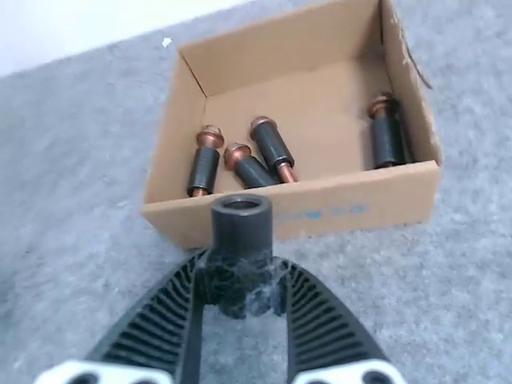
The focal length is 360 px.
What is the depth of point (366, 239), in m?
0.204
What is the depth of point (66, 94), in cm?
39.5
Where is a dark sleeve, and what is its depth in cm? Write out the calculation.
Position in the image: (240, 240)
Edges: (212, 226), (272, 226)
Span in the image = 272 - 212 = 60 px
True span ≈ 1.6 cm
Distance from the camera = focal length · true span / span in the image = 360 · 1.6 / 60 = 9.6 cm
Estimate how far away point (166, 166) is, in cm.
23.0
